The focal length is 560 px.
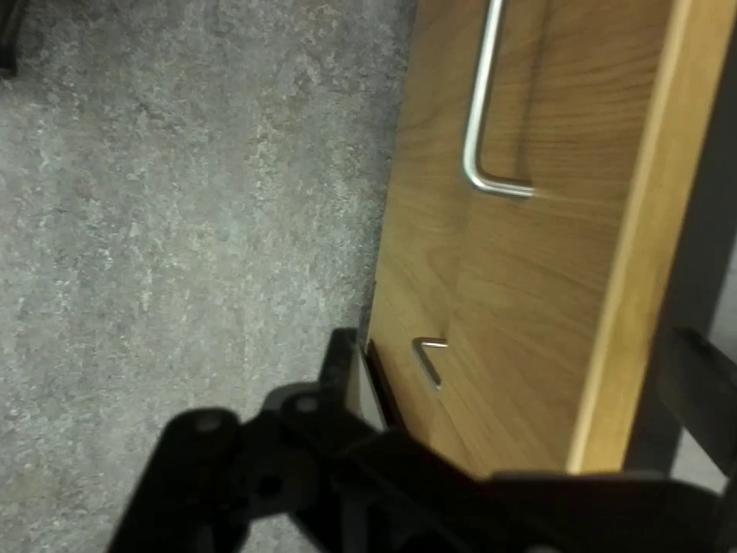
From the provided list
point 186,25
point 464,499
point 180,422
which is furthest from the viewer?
point 186,25

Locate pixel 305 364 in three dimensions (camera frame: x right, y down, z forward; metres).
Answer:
(-0.112, 0.157, 1.011)

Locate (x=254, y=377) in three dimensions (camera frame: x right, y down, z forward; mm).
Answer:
(-200, 178, 1005)

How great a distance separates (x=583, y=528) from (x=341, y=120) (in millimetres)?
905

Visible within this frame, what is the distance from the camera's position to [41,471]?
0.995 meters

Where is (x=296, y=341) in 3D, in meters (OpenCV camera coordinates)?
(-0.126, 0.114, 1.000)

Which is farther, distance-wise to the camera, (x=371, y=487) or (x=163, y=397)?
(x=163, y=397)

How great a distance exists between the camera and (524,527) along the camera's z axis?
74 mm

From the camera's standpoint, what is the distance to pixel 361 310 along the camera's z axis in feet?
3.284

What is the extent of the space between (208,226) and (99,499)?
527 mm

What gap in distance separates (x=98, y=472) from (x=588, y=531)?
1096 millimetres

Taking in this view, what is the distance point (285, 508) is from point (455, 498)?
0.161 ft

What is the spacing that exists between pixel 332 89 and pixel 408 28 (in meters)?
0.159

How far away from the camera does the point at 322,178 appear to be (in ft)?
3.115

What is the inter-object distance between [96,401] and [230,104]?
547 mm

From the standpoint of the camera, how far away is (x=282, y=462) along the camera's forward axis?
0.114 meters

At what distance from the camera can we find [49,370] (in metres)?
0.958

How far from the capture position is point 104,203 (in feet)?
3.008

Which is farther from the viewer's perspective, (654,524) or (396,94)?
(396,94)

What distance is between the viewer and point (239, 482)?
0.366 feet

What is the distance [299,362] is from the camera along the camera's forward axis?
1.009 m

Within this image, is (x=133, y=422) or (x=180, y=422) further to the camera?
(x=133, y=422)

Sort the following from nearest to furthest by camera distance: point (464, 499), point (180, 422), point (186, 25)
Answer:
1. point (464, 499)
2. point (180, 422)
3. point (186, 25)
